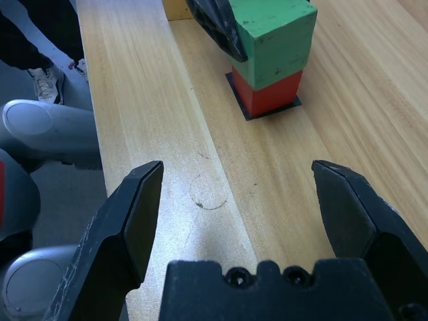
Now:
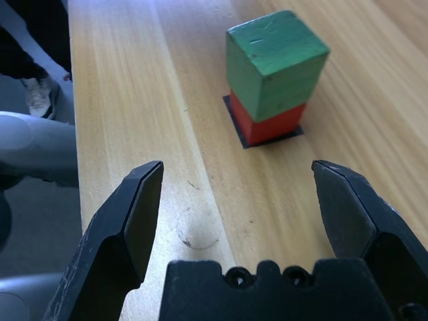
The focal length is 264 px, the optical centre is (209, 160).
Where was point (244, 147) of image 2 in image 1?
[246, 119]
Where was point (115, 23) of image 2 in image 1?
[120, 9]
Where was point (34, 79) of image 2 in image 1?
[40, 69]
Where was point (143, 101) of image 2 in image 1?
[152, 82]
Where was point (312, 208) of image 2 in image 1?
[309, 170]
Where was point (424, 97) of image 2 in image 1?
[417, 63]
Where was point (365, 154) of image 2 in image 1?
[358, 120]
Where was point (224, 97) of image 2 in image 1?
[226, 75]
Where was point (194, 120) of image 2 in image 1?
[200, 97]
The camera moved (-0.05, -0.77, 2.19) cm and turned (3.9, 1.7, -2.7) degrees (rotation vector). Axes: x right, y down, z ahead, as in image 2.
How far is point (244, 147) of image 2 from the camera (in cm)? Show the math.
Same point in image 1: (246, 119)
Lens distortion: small
With the camera's turn undone = (246, 119) rotated by (-3.9, -1.7, 2.7) degrees = (239, 139)
Disparity in y = 139 - 147 = -8 px, too small to triangulate
Depth by eye ≈ 19.9 cm
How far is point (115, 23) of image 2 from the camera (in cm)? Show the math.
Same point in image 1: (120, 9)
Lens distortion: small
With the camera's turn undone = (120, 9) rotated by (-3.9, -1.7, 2.7) degrees = (121, 27)
Disparity in x = 121 - 115 = 6 px, too small to triangulate
Depth by eye ≈ 27.0 cm
